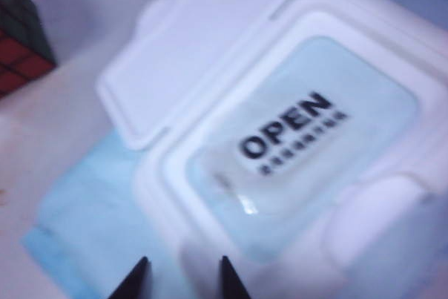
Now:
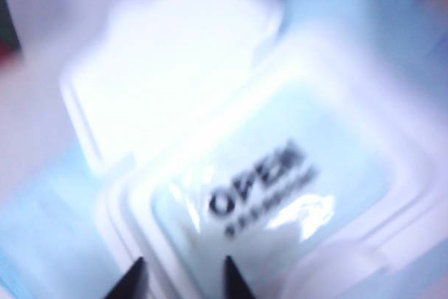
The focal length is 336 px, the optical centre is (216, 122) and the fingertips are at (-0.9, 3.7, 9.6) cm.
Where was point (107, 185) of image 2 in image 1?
[144, 158]
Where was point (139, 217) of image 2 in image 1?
[174, 181]
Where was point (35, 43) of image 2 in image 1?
[70, 53]
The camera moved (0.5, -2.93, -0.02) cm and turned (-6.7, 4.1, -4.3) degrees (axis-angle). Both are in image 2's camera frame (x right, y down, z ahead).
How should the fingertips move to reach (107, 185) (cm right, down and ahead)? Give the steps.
In image 1: (144, 158)
Lens distortion: small
Without the rotation = (144, 158) rotated by (6.7, -4.1, 4.3) degrees = (118, 112)
Disparity in y = 112 - 185 = -73 px
Pixels from centre = 112 - 122 = -10 px
Depth = (focal length · move down - pixels from centre · move ahead) / disparity = (336 · (-2.93) - (-10) · (-0.02)) / (-73) = (-984.48 - 0.2) / (-73) = -984.68 / (-73) = 13.5 cm
Right of the camera = (x - centre x) · depth / focal length = (107 - 216) · 13.5 / 336 = -4.4 cm
Down from the camera = (y - centre y) · depth / focal length = (185 - 122) · 13.5 / 336 = 2.5 cm
From the fingertips = (right, down, depth) - fingertips = (-4.4, 2.5, 13.5) - (-0.9, 3.7, 9.6) = (-3.5, -1.2, 3.9) cm
If I closed now, would that point be between the fingertips? no
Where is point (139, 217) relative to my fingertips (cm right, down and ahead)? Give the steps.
In image 1: (174, 181)
Lens distortion: small
Without the rotation = (174, 181) rotated by (6.7, -4.1, 4.3) degrees = (147, 137)
Disparity in y = 137 - 217 = -80 px
Pixels from centre = 137 - 122 = 15 px
Depth = (focal length · move down - pixels from centre · move ahead) / disparity = (336 · (-2.93) - 15 · (-0.02)) / (-80) = (-984.48 - (-0.3)) / (-80) = -984.18 / (-80) = 12.3 cm
Right of the camera = (x - centre x) · depth / focal length = (139 - 216) · 12.3 / 336 = -2.8 cm
Down from the camera = (y - centre y) · depth / focal length = (217 - 122) · 12.3 / 336 = 3.5 cm
From the fingertips = (right, down, depth) - fingertips = (-2.8, 3.5, 12.3) - (-0.9, 3.7, 9.6) = (-1.9, -0.2, 2.7) cm
If I closed now, would that point be between the fingertips? no
